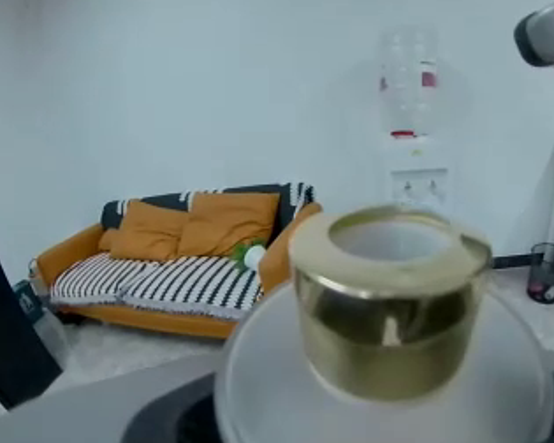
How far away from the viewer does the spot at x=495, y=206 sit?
118.4 centimeters.
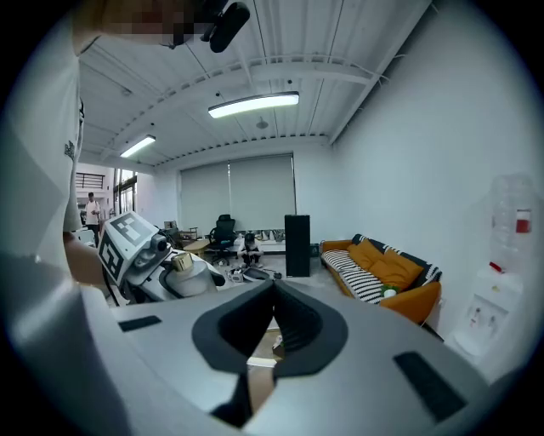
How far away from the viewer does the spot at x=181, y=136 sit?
231.7 centimeters.
